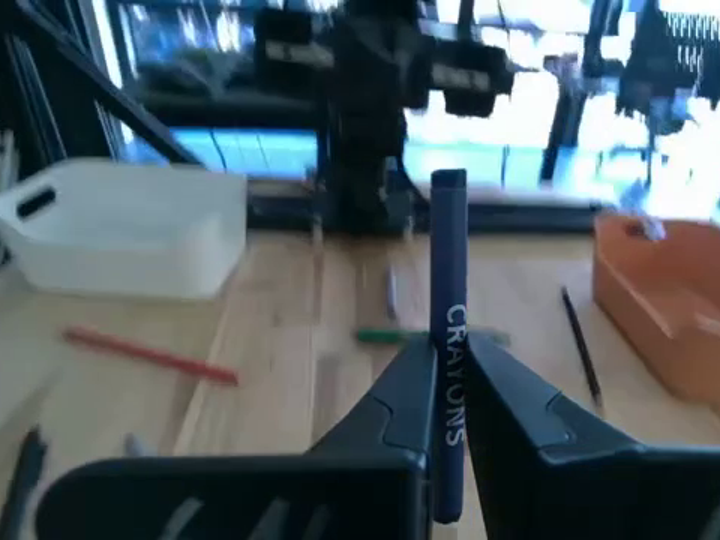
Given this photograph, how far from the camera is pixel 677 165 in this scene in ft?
10.758

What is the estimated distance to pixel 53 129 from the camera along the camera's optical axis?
541 mm

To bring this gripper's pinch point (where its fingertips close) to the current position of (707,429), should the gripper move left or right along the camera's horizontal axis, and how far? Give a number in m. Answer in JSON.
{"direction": "right", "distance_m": 0.240}

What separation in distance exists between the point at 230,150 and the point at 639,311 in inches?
29.24

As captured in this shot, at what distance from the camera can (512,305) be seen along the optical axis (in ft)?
1.556

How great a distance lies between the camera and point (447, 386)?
9.7cm

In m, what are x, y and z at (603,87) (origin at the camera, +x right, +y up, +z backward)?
(1.119, 0.839, -2.126)

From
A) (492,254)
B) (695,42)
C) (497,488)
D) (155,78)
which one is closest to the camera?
(497,488)

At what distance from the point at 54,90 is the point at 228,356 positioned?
1.133ft

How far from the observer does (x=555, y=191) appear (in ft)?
2.298

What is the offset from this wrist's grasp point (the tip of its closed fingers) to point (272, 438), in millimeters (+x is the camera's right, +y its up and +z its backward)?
(-80, -95, -227)

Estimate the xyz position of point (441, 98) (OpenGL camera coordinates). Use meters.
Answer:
(0.065, 0.136, -0.381)

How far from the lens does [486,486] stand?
7.7cm

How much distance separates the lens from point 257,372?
388mm

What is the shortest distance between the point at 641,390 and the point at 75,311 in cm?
48.8

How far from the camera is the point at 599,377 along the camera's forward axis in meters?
0.387

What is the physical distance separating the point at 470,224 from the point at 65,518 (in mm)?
585

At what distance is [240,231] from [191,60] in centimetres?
58.8

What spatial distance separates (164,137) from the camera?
0.539 metres

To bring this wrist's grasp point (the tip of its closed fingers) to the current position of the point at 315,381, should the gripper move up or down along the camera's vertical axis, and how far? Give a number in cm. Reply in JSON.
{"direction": "down", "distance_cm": 6.8}

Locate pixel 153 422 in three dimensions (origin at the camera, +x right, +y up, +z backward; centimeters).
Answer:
(-14.0, -10.4, -34.5)

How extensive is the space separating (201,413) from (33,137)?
0.368m

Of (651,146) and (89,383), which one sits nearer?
(89,383)

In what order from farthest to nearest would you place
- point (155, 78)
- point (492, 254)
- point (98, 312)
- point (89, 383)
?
1. point (155, 78)
2. point (492, 254)
3. point (98, 312)
4. point (89, 383)

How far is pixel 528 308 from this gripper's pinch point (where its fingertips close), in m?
0.391

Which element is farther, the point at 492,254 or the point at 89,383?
the point at 492,254

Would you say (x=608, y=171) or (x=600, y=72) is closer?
(x=600, y=72)
